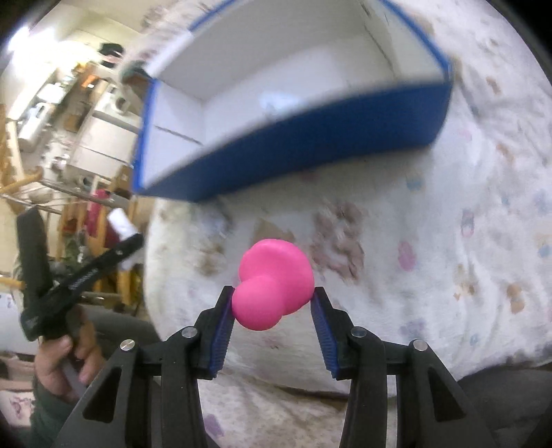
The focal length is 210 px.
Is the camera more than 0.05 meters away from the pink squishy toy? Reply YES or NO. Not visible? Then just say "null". YES
